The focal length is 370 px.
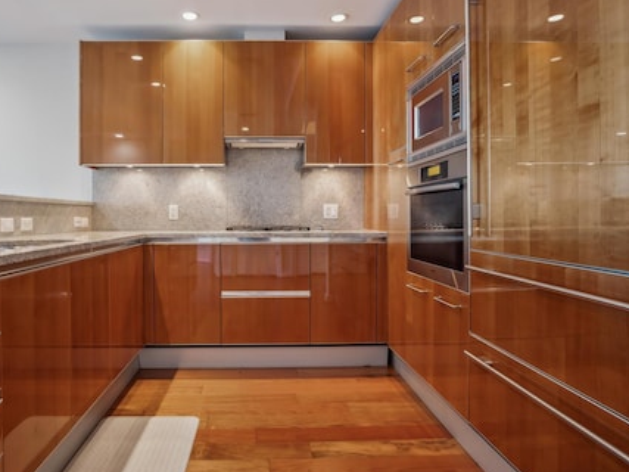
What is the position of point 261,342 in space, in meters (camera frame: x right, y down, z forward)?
(-0.38, 0.72, 2.54)

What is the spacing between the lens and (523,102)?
131cm

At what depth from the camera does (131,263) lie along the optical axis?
2150 mm

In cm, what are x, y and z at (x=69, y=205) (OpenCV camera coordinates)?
(-181, -22, 248)

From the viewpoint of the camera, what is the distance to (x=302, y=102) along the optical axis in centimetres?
274

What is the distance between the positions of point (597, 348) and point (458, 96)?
1.07 metres

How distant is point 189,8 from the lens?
2333 mm

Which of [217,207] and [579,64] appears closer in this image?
[579,64]

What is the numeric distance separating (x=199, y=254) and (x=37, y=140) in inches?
74.9

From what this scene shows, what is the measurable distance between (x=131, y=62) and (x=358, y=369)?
2.73 meters

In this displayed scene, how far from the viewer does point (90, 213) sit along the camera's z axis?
111 inches

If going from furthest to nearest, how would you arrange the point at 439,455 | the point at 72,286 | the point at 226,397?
the point at 226,397, the point at 439,455, the point at 72,286

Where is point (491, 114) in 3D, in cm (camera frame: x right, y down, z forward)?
(64, -46, 148)

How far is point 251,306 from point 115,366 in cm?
91

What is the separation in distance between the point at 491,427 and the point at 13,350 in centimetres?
167

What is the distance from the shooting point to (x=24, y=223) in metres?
1.93

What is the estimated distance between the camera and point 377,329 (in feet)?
8.77

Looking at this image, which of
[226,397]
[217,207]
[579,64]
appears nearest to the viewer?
[579,64]

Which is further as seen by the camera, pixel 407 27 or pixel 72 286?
pixel 407 27

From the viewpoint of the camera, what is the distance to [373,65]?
279 centimetres

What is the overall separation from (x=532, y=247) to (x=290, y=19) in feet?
7.35

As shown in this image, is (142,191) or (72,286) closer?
(72,286)

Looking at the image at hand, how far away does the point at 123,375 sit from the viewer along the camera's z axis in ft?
7.07
